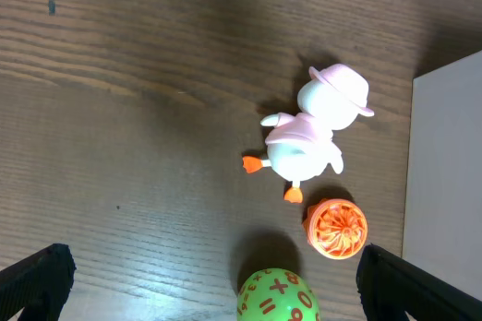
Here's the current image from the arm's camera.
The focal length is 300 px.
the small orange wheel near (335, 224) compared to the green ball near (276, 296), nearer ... The green ball
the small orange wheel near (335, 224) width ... 2.1 inches
